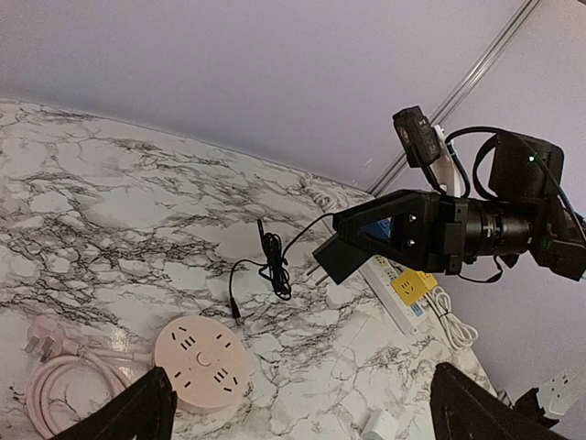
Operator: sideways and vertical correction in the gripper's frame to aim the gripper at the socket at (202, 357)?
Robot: Left 0.10 meters and down 0.14 meters.
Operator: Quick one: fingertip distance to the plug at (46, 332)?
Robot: ~0.25 meters.
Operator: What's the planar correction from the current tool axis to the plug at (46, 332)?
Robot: Left 0.22 meters and down 0.08 meters.
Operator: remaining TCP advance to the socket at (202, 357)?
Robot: ~0.13 meters.
